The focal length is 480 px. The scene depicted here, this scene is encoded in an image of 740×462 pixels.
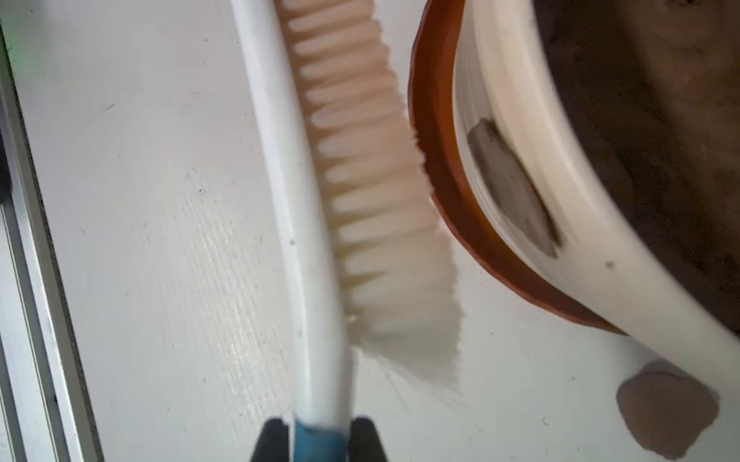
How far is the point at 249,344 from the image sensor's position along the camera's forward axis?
283 millimetres

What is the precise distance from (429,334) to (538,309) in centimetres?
20.1

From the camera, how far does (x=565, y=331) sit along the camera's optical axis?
269 millimetres

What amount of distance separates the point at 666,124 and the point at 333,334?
0.135m

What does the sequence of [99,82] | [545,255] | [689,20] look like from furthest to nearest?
[99,82]
[689,20]
[545,255]

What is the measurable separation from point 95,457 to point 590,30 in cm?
34.1

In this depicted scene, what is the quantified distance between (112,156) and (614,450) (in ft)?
1.047

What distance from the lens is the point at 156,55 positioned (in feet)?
0.925

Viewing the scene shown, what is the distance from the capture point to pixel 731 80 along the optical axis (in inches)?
6.14

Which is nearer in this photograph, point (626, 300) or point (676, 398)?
point (626, 300)

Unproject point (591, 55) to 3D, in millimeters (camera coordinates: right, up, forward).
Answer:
(72, 55, 162)

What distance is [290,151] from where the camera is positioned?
8.5 cm

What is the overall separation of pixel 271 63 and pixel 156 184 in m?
0.227

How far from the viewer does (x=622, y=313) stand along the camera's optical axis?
0.112 m

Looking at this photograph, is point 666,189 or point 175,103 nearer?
point 666,189

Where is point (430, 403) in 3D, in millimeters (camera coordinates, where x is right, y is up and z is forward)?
(31, -85, 276)

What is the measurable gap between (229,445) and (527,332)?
0.582ft

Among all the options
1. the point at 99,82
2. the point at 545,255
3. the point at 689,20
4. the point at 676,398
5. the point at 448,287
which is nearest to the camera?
the point at 448,287

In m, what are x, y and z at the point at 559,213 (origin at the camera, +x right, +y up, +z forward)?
(0.039, 0.004, 0.105)

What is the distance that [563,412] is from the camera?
27.1 centimetres

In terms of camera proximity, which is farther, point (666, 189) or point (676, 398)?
point (676, 398)

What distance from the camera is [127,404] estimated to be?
0.290m

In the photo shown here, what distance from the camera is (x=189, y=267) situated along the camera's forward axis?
0.284 meters
